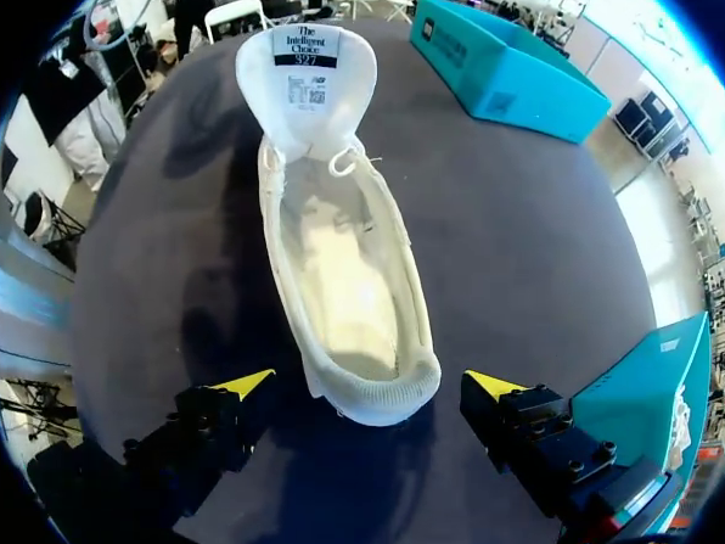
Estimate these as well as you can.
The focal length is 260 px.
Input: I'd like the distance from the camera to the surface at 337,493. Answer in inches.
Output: 6.2
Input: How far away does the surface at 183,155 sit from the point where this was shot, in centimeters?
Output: 26.8
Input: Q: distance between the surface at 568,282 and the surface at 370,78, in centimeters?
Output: 29.8
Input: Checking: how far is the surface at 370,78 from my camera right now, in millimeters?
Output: 105
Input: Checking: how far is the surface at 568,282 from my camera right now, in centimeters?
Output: 23.5
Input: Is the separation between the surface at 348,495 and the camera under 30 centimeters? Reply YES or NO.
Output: YES
